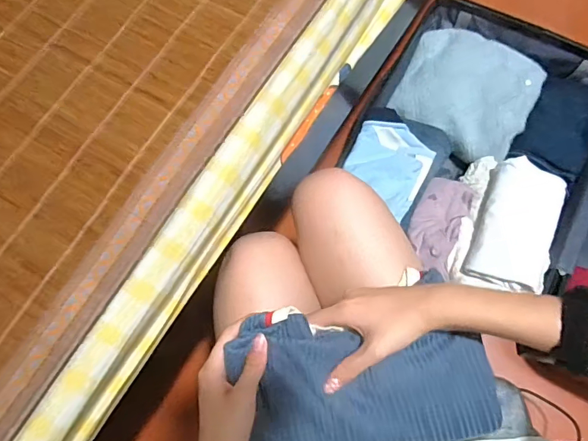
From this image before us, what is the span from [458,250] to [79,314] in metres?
0.605

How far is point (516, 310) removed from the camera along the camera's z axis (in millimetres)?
319

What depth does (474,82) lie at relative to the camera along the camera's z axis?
2.734 ft

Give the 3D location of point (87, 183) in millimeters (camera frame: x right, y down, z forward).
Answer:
(-177, -32, 387)

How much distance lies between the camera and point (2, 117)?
1.350ft

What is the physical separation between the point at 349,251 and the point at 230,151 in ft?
0.517

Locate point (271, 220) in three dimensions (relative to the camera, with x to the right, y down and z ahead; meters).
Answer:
(-0.038, 0.000, 0.759)

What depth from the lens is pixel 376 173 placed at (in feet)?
2.486

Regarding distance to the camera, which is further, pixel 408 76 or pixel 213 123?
pixel 408 76

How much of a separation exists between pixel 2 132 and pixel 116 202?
0.134 m

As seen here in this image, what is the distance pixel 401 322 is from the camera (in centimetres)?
35.2

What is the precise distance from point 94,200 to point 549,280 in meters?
0.672

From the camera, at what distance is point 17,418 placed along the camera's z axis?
0.333m

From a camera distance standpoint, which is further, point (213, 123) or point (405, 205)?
point (405, 205)

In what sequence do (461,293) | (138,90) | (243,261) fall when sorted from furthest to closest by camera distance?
(243,261) > (138,90) > (461,293)

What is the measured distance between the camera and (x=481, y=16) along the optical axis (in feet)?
2.813

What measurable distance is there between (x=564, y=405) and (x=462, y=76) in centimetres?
62.2

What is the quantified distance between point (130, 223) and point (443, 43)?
0.753 metres

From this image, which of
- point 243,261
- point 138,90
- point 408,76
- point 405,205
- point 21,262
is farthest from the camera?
point 408,76

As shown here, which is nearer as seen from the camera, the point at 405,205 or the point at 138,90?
the point at 138,90

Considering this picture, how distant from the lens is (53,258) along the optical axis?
37.0 cm

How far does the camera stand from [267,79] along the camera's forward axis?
1.328 ft

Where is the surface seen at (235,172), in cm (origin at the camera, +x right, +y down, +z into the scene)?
(-5.2, -4.3, 39.7)
